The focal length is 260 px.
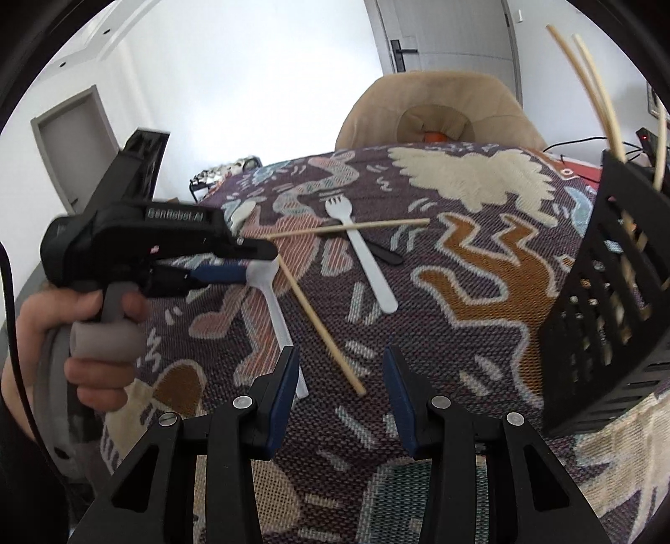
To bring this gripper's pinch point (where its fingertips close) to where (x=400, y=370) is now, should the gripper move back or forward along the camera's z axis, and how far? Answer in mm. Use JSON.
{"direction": "back", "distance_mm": 38}

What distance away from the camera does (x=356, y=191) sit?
30.9 cm

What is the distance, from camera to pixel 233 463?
0.048 metres

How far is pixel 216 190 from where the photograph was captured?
479 mm

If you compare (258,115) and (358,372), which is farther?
(258,115)

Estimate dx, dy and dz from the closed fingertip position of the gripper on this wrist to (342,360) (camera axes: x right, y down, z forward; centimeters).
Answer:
(0.1, 0.6, 2.1)

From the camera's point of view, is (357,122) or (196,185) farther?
(196,185)

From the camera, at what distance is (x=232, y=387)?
152 millimetres

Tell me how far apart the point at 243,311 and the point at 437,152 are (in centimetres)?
37.6

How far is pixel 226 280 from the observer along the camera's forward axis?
0.703 ft

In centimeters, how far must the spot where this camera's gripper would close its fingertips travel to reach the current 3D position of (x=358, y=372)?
2.4

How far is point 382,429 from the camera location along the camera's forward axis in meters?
0.118

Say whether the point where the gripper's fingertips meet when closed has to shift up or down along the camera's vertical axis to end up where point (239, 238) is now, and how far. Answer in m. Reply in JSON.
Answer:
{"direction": "up", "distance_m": 0.071}

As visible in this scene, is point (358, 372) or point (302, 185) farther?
point (302, 185)

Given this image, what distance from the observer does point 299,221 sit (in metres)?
0.281

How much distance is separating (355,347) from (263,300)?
9.1 cm

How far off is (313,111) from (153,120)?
1.479 metres

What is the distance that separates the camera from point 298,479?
10.6cm

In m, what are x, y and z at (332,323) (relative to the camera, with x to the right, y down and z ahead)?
(-0.004, 0.024, 0.175)

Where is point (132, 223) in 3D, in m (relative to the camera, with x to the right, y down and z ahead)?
(-0.107, -0.033, 0.099)

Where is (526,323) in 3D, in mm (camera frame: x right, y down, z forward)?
(124, 23, 136)

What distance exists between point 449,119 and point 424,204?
45.4 cm

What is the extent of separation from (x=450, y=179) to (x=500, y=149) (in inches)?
7.57

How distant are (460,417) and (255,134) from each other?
197.0 cm

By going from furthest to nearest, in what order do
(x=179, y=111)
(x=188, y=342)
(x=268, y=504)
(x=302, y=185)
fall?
(x=179, y=111) → (x=302, y=185) → (x=188, y=342) → (x=268, y=504)

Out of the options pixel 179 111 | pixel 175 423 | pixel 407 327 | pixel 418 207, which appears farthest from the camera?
pixel 179 111

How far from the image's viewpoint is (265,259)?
0.193 m
